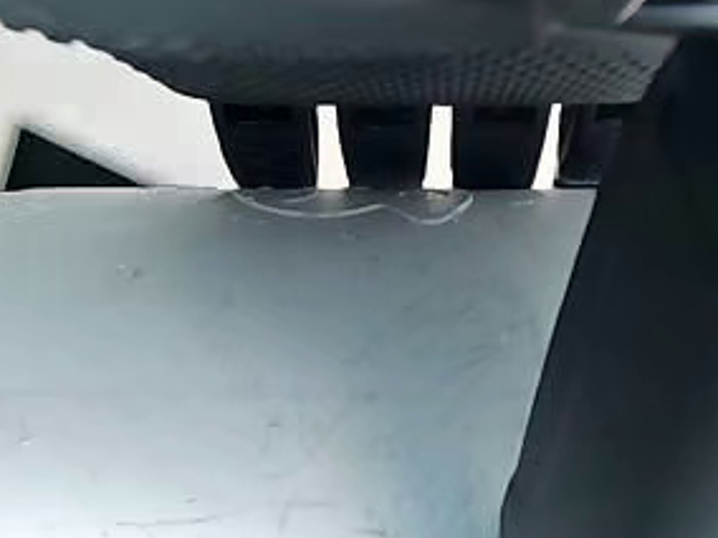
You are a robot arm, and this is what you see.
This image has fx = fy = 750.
Of the spot at pixel (122, 309) and the spot at pixel (254, 39), the one farther from the camera is the spot at pixel (122, 309).
The distance of the spot at pixel (211, 375) from the spot at pixel (367, 367) is about 2.0cm.
Comparing the spot at pixel (524, 337) with the spot at pixel (211, 36), the nearer to the camera is the spot at pixel (211, 36).
From the look of it, the spot at pixel (211, 375) is 9.6cm from the camera.
